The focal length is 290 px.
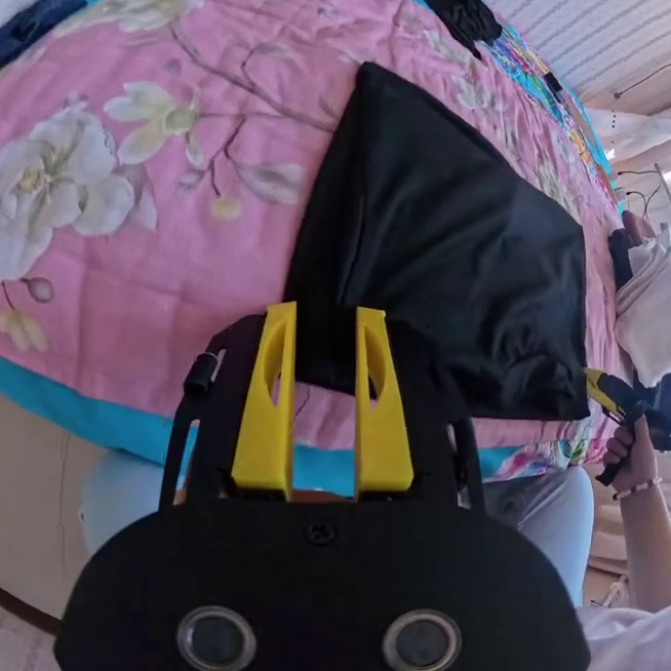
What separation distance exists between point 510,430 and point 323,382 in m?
0.272

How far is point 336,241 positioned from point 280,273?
0.050 metres

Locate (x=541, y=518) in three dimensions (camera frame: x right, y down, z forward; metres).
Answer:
(0.408, 0.378, 0.427)

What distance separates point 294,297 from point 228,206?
82 mm

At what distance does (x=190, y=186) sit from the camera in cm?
16.9

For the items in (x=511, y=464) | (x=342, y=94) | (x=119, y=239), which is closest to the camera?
(x=119, y=239)

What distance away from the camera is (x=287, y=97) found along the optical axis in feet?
0.674

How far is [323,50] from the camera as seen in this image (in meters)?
0.232

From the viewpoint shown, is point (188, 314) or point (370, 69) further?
point (370, 69)

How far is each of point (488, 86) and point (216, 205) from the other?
0.654 m

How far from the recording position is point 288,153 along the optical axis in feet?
0.672

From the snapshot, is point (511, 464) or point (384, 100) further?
point (511, 464)

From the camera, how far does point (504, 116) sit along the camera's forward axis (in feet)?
1.413

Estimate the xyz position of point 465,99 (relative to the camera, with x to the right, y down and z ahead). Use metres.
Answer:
(0.232, -0.404, 0.364)

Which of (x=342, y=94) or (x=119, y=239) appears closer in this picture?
(x=119, y=239)

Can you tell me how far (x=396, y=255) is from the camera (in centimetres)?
24.9

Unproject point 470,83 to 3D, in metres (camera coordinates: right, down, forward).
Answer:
(0.271, -0.483, 0.389)

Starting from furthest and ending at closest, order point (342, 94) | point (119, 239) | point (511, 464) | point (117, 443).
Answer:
point (511, 464)
point (342, 94)
point (117, 443)
point (119, 239)

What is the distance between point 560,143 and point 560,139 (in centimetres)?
4.8

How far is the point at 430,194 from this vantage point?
0.263 m

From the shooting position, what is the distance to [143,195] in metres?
0.153

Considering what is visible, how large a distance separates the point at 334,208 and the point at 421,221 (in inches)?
3.75

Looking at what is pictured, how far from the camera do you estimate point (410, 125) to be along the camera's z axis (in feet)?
0.807
